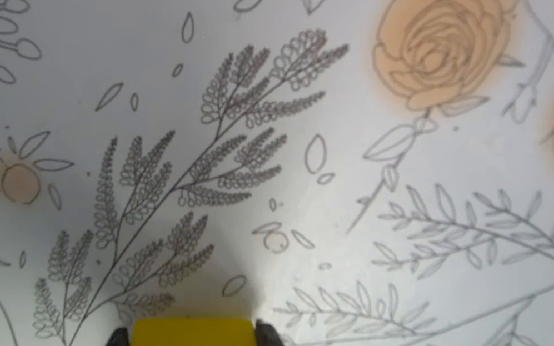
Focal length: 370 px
[request] Does the spot at pixel [289, 42] sit beyond the 5.1 inches mark from the camera?
[reply] No
[request] Does the spot at pixel [441, 187] sit beyond the 9 inches mark from the camera?
[reply] No
[request] Does the spot at pixel [146, 338] sit beyond the 7 inches mark from the camera?
[reply] No
[request] Does the spot at pixel [357, 136] sit beyond the 2 inches mark from the camera?
[reply] Yes
[request] Does the spot at pixel [185, 196] sit beyond the 3 inches mark from the camera?
[reply] Yes
